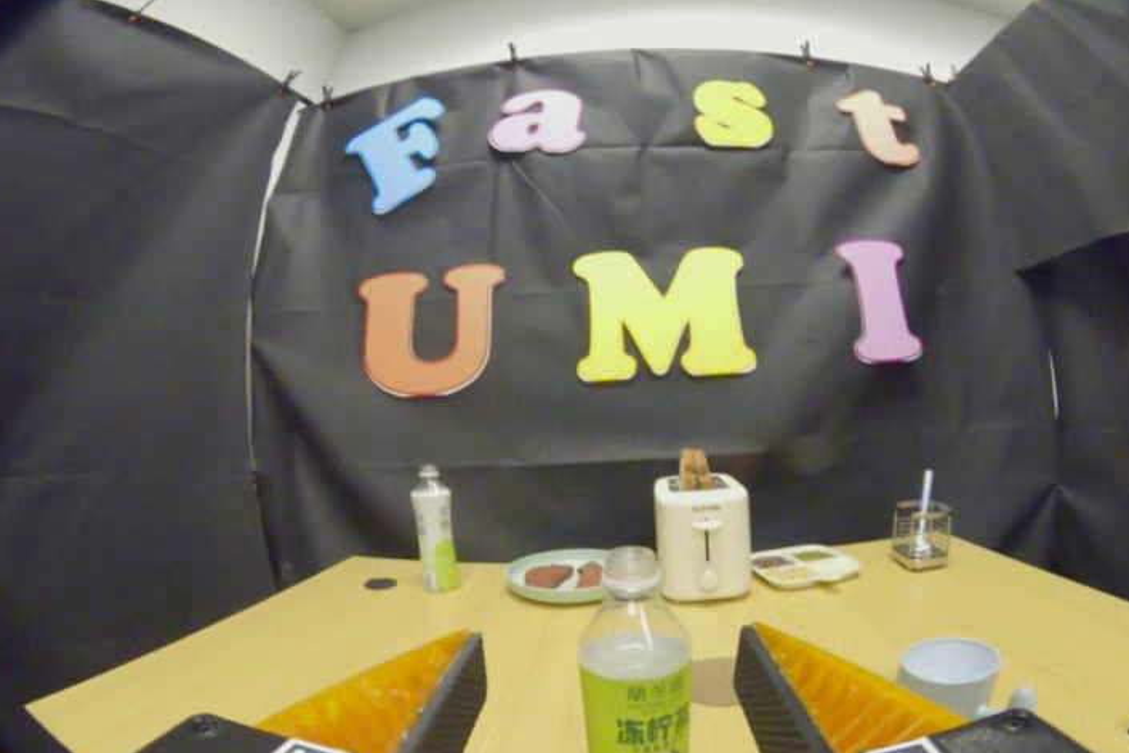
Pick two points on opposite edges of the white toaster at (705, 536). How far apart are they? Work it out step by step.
Real span ≈ 11.7 cm
Opposite edges: (658, 539), (749, 534)
Span in pixels = √((749 − 658)² + (539 − 534)²) = 91 px
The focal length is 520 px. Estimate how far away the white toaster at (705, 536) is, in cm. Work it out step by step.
Depth = focal length × real span ÷ span in pixels = 520 × 11.7 ÷ 91 = 66.9 cm
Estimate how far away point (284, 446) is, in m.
0.882
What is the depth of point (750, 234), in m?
0.949
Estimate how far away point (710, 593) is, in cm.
63.0
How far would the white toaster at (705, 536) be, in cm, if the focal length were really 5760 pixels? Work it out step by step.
Depth = focal length × real span ÷ span in pixels = 5760 × 11.7 ÷ 91 = 740.6 cm
